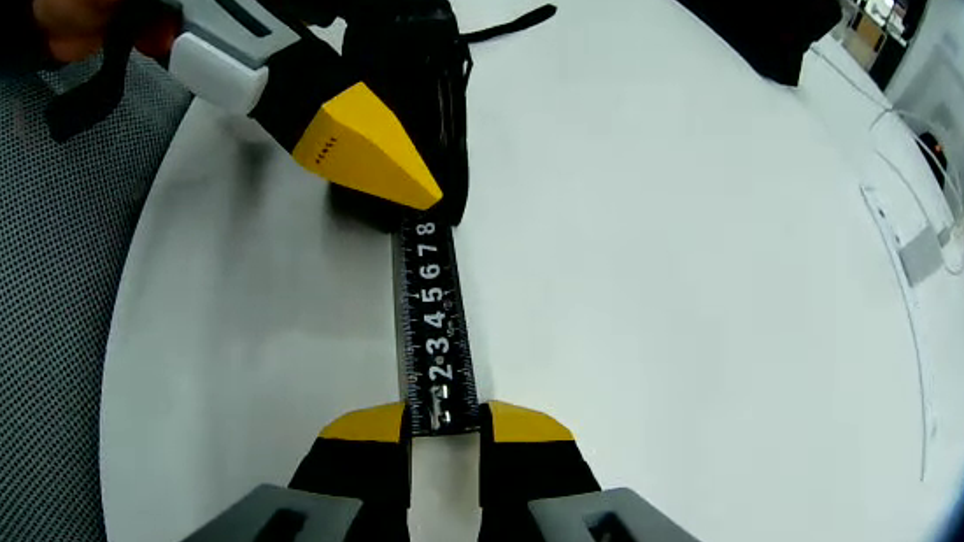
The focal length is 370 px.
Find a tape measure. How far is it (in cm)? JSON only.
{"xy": [440, 395], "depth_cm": 10.8}
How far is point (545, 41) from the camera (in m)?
0.258
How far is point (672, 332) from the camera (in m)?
0.137
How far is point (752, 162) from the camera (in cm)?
18.6
